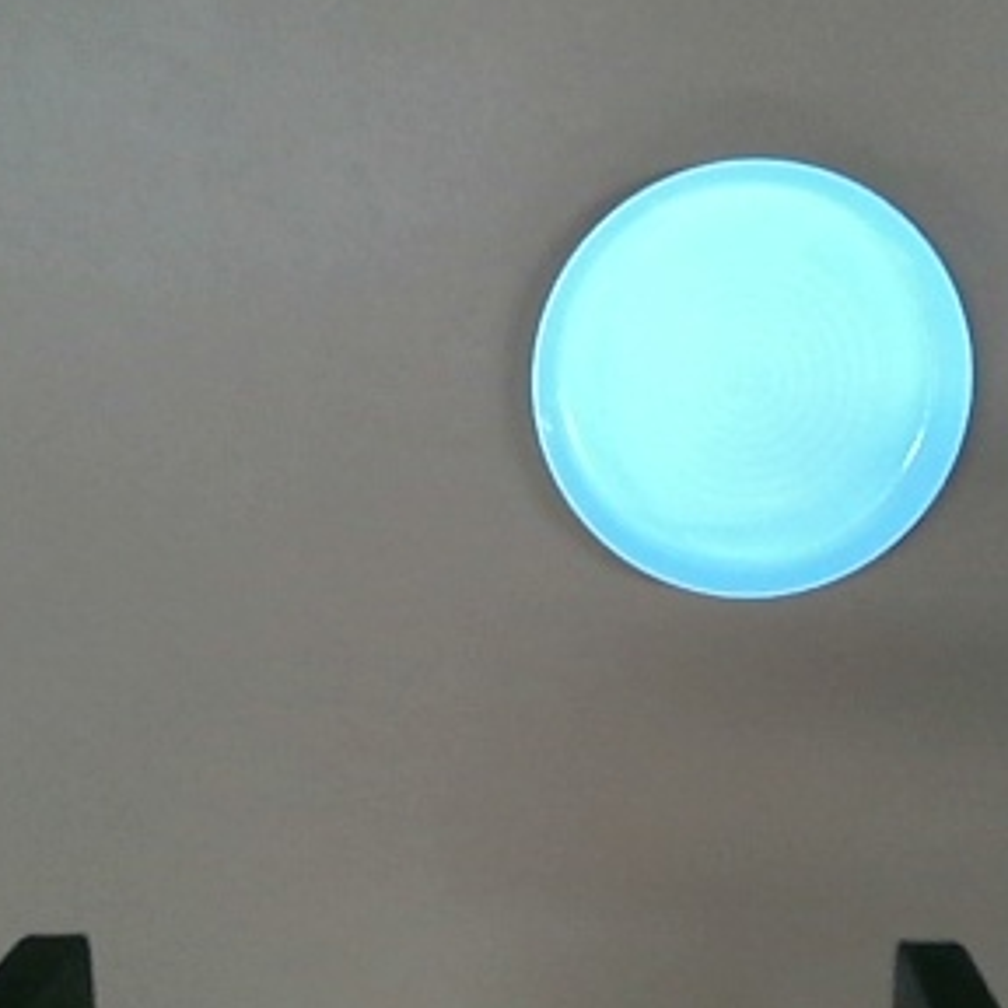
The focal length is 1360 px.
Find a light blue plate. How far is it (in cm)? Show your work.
Position in the image: (757, 334)
Edges: (533, 379), (971, 379)
Apparent size = 971 - 533 = 438 px
True size: about 18.6 cm
Depth = focal length * true size / apparent size = 1360 * 18.6 / 438 = 57.8 cm
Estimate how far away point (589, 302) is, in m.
0.584
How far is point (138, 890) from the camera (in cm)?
64.1
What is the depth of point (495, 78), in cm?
57.6
